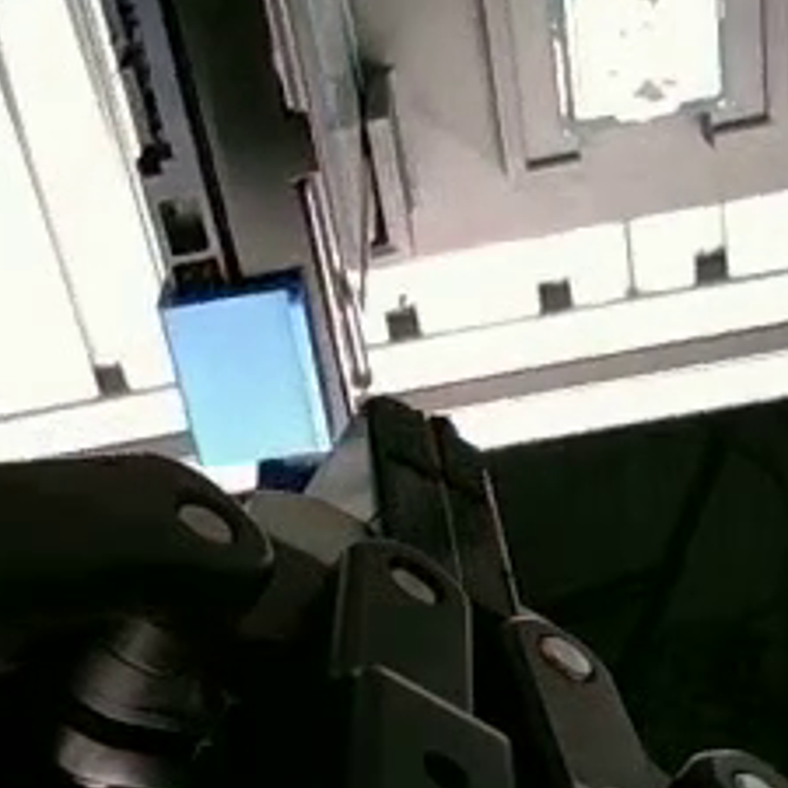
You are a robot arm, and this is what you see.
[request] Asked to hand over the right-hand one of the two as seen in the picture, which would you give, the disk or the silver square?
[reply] the silver square
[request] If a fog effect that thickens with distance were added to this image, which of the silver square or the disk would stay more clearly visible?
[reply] the disk
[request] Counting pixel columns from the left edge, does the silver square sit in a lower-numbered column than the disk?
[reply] no
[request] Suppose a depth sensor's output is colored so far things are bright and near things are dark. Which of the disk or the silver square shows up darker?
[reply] the disk
